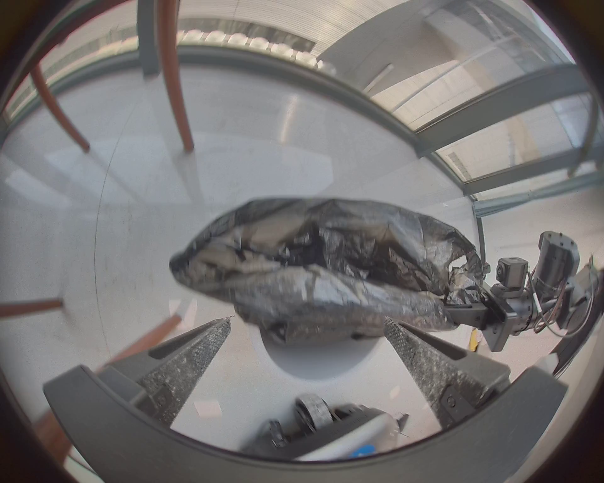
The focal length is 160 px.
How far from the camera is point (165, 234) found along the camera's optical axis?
30.0 cm

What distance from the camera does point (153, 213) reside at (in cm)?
29.0

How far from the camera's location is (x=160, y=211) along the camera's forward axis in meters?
0.298

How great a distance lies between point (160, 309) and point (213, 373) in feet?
0.641

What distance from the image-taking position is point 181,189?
0.328 m

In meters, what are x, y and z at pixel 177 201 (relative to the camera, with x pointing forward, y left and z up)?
(0.321, 0.289, 0.094)

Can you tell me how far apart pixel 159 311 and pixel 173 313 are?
34mm

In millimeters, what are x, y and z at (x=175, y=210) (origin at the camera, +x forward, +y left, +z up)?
(316, 290, 71)

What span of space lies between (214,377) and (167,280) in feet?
0.838

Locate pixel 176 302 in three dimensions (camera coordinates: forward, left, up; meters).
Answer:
(0.290, 0.275, -0.134)

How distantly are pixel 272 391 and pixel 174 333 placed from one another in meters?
0.300

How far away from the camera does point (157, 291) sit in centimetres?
27.4

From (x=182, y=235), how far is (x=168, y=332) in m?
0.212

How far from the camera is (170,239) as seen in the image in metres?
0.303

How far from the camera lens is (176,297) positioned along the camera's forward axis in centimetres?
29.3

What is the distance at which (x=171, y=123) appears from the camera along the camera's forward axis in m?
0.322

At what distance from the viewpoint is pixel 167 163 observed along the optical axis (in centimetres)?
31.4
